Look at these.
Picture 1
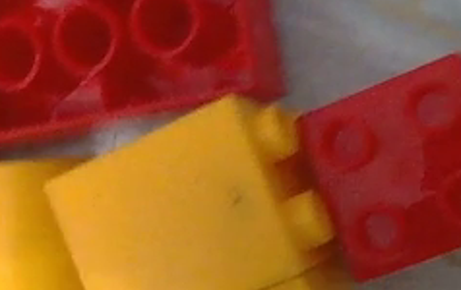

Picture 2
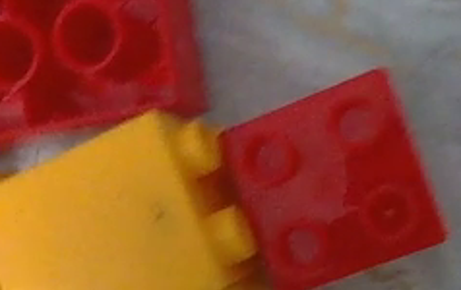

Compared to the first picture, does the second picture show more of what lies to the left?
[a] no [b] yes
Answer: [a] no
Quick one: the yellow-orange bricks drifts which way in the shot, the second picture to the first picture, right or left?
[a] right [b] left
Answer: [a] right
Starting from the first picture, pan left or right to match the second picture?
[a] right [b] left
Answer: [a] right
